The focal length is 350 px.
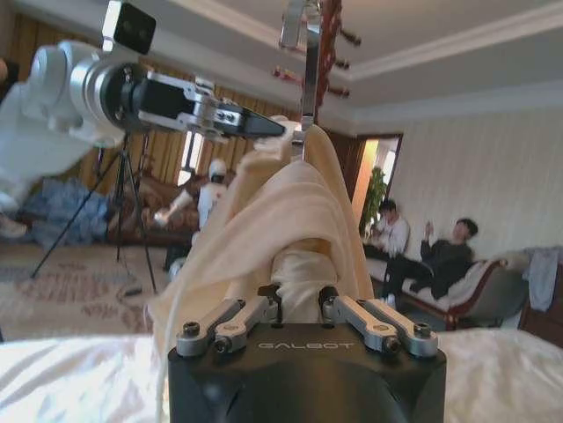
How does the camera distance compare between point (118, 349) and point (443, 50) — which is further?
point (443, 50)

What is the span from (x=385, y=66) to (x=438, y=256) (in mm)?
2109

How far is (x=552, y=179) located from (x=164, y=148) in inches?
173.23

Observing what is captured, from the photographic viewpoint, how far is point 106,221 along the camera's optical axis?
348.9 cm

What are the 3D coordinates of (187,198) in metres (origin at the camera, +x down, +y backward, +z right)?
(-0.127, -2.854, -0.740)

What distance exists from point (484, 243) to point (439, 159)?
1.14 metres

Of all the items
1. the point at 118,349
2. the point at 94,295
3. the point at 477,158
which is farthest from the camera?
the point at 477,158

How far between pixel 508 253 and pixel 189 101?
3098 millimetres

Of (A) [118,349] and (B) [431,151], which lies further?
(B) [431,151]

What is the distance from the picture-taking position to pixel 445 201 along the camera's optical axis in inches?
155.71

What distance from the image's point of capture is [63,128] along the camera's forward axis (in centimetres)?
38.1

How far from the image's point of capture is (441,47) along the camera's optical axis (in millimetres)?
3090

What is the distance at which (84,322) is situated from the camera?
6.435 ft

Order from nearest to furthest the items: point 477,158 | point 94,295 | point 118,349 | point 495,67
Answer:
point 118,349 < point 94,295 < point 495,67 < point 477,158

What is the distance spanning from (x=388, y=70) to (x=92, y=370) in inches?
152.62

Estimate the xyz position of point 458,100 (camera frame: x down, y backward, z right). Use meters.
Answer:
(-1.320, -3.980, 2.119)

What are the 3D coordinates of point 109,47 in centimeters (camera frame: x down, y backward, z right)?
(-16.8, -34.3, -16.9)

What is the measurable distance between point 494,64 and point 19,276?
4170mm

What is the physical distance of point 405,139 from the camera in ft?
15.10

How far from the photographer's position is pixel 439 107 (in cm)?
421.2

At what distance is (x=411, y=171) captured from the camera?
4.45 meters

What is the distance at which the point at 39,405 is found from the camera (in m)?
0.51
